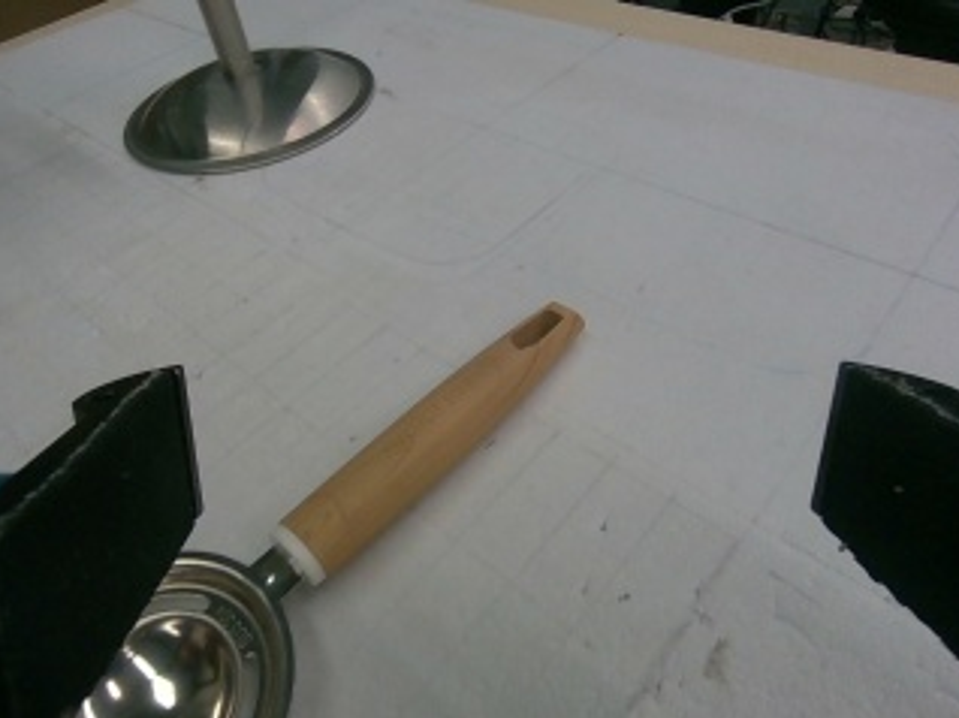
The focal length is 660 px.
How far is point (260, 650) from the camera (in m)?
0.15
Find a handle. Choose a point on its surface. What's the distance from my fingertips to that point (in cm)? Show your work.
Where the fingertips would meet: pixel (485, 399), depth ≈ 11.2 cm
Handle: pixel (396, 469), depth ≈ 18.1 cm
Forward = object depth - fingertip depth = 18.1 - 11.2 = 6.9 cm
Right of the fingertips ≈ -1.9 cm
Down from the fingertips ≈ 2.3 cm
Total distance = √(forward² + right² + down²) = √(6.9² + (-1.9)² + 2.3²) = 7.5 cm
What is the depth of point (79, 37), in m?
0.51
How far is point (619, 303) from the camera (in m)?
0.23
